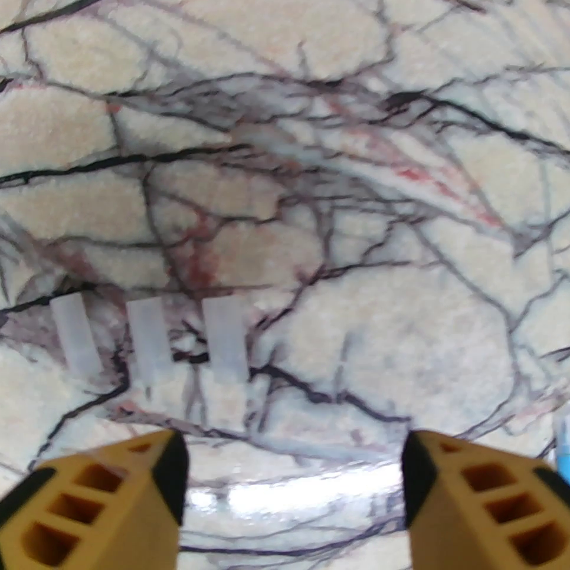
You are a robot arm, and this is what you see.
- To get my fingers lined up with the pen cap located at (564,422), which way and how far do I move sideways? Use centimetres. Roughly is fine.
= 18 to the right
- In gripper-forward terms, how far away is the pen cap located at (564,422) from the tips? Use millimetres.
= 51
